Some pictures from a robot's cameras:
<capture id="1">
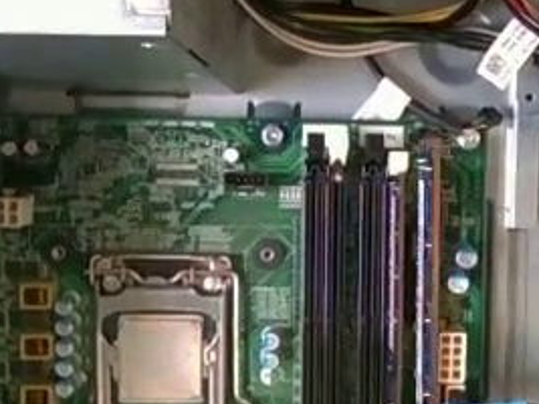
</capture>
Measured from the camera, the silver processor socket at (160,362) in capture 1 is 29.6 cm away.
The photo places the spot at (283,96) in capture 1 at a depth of 30.3 cm.
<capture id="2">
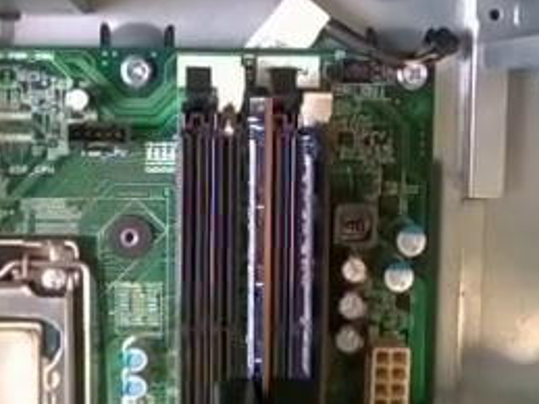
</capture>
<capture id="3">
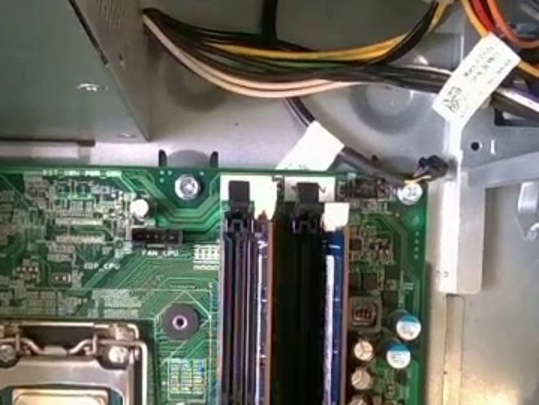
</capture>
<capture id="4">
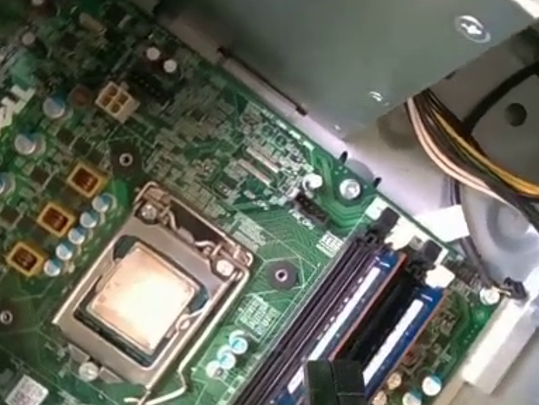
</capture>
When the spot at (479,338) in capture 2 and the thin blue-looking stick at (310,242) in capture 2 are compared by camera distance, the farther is the spot at (479,338) in capture 2.
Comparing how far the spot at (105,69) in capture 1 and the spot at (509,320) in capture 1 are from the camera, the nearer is the spot at (105,69) in capture 1.
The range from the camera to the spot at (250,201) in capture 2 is 20.0 cm.
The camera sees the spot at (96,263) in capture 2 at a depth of 21.6 cm.
